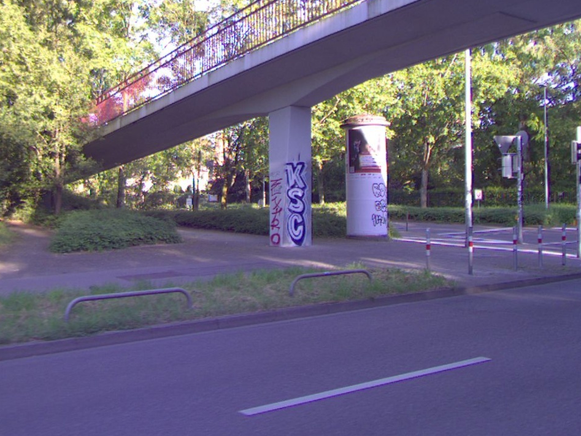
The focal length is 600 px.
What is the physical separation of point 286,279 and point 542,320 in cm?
346

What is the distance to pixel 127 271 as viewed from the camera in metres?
11.4

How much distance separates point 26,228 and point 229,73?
9402mm

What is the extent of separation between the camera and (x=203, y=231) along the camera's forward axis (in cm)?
2076

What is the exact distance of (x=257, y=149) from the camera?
3141 centimetres

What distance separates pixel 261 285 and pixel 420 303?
240 centimetres

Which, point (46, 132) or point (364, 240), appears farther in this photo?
point (46, 132)

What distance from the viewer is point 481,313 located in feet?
29.3

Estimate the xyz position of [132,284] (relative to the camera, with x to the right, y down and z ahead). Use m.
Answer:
(-2.50, 1.02, 9.35)

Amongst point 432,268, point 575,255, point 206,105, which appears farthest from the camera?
point 206,105

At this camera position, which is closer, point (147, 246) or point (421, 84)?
point (147, 246)

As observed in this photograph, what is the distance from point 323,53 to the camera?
15018 mm

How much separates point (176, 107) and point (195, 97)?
1243mm

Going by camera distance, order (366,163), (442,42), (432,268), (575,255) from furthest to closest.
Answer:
(366,163), (575,255), (442,42), (432,268)

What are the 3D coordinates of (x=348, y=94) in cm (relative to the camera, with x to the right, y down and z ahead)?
(236, -499, 2594)

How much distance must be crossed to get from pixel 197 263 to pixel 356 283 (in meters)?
3.51

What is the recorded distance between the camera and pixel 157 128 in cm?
2235

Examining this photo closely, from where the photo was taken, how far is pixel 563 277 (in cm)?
1317

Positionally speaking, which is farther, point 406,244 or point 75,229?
point 406,244

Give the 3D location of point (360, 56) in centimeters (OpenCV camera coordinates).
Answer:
(163, -374, 1485)

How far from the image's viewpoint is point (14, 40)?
56.7 feet

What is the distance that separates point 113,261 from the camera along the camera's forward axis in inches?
491

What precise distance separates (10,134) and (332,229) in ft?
38.7
